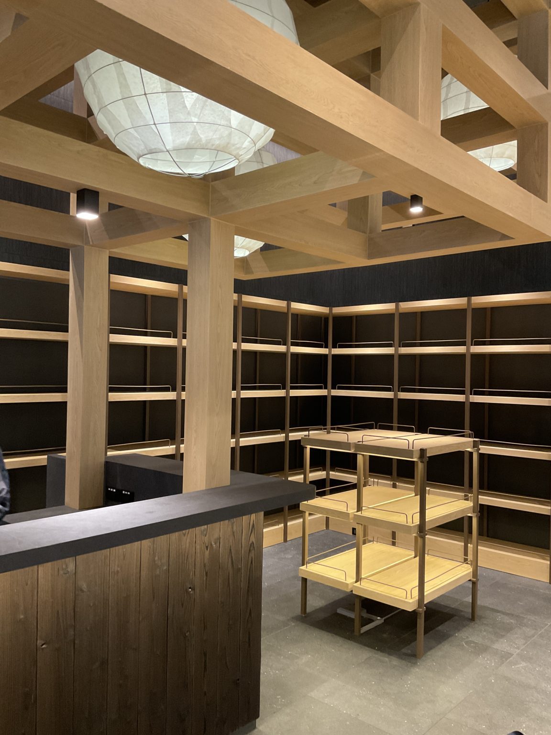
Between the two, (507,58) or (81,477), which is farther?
(81,477)

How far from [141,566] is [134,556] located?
5cm

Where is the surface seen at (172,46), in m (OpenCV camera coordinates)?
(-0.16, -0.49, 0.91)

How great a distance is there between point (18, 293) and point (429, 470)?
12.7ft

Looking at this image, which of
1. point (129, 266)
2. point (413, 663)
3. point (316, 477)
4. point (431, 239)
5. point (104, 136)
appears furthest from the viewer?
point (316, 477)

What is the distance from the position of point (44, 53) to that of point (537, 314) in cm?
477

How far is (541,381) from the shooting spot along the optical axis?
16.8ft

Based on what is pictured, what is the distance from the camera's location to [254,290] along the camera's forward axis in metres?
5.91

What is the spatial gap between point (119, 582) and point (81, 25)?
1.72 m

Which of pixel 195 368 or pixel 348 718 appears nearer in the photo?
pixel 195 368

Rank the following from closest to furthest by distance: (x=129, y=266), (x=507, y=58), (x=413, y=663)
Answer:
(x=507, y=58), (x=413, y=663), (x=129, y=266)

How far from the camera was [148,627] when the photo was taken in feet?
7.00

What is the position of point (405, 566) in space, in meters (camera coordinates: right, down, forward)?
(0.85, 1.30, 3.92)

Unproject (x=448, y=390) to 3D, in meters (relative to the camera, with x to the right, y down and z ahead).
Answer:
(1.63, 0.21, 5.68)

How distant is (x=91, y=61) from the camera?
1321mm

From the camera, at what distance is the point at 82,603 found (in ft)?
6.35

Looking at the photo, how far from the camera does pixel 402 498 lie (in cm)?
399

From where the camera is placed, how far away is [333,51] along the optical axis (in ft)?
5.79

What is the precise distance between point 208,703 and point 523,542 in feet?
12.0

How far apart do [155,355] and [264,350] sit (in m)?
1.07

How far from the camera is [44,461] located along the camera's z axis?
3840 mm

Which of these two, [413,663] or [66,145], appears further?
[413,663]

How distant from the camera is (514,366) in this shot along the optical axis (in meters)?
5.27
